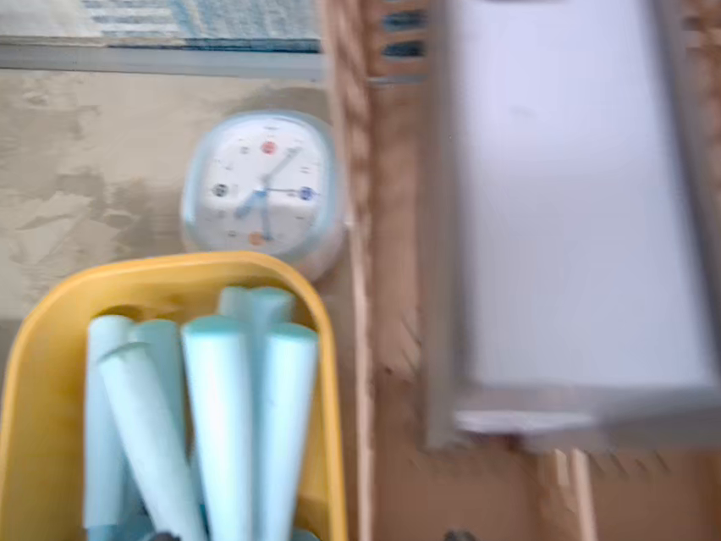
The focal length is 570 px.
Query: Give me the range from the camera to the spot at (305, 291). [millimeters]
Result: Roughly 275 millimeters from the viewpoint.
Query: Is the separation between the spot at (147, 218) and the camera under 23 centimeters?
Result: No
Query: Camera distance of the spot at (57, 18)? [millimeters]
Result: It's roughly 403 millimeters from the lens.
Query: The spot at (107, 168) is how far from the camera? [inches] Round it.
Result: Around 15 inches.
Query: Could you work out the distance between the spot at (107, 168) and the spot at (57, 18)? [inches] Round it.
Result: The distance is about 5 inches.
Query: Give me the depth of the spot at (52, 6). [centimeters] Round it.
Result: The depth is 39 centimeters.
